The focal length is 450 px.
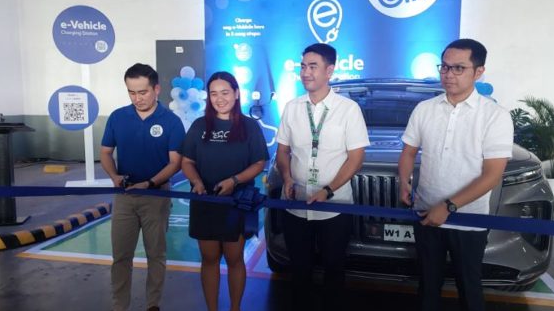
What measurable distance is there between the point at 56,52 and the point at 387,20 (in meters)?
6.79

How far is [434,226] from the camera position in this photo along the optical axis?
2084 mm

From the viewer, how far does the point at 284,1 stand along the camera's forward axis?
810 centimetres

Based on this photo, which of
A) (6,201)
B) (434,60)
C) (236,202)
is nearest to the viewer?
(236,202)

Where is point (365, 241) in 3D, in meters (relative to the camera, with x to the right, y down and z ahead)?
(0.50, 0.49, 2.52)

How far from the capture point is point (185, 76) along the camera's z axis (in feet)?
27.3

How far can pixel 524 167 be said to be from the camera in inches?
98.0

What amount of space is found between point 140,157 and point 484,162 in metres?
1.82

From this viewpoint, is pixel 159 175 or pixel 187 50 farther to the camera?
pixel 187 50

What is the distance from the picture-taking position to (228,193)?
2310mm

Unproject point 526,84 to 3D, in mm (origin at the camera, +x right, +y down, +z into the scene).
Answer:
(4183, -1190, 7421)

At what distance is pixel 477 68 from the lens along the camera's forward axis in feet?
6.53

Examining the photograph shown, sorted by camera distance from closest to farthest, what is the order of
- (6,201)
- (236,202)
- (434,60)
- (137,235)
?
(236,202)
(137,235)
(6,201)
(434,60)

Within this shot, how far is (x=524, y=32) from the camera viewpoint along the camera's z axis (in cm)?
734

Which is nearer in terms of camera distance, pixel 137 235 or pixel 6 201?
pixel 137 235

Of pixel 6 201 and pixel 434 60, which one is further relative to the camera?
pixel 434 60

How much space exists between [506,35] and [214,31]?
5.14 meters

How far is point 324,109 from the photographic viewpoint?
2354mm

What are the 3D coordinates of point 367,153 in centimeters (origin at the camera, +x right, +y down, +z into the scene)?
(56, -1, 274)

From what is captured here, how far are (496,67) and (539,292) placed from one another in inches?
210

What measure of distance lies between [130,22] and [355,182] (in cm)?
777

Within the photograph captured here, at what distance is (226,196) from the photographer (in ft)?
7.59

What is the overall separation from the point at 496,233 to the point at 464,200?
1.80ft
